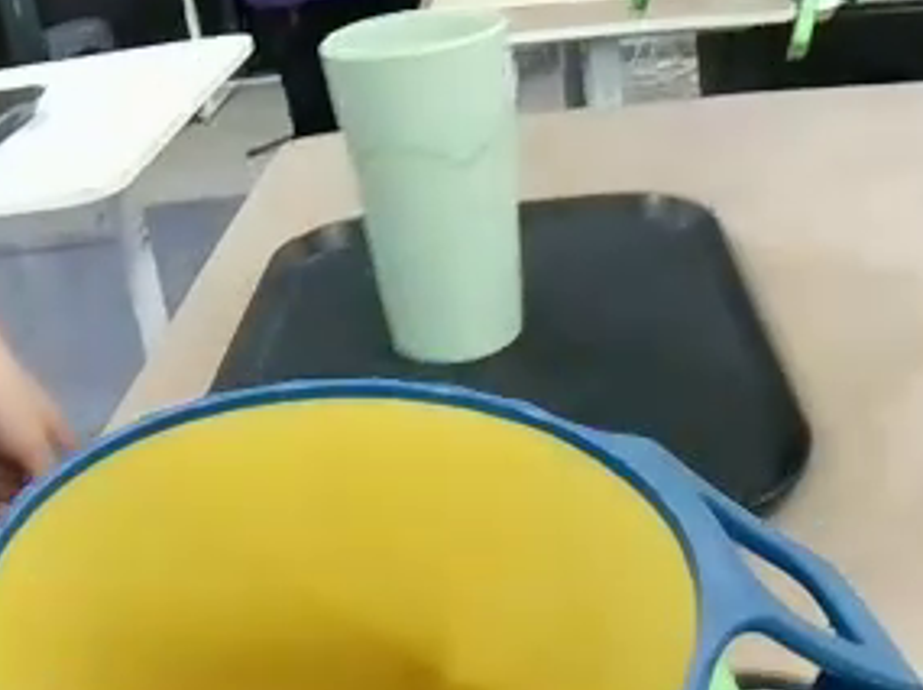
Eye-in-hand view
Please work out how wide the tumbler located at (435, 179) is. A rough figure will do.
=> 76 millimetres.
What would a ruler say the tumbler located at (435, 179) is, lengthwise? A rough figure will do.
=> 175 millimetres.
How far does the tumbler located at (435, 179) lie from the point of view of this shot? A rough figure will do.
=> 525 millimetres.
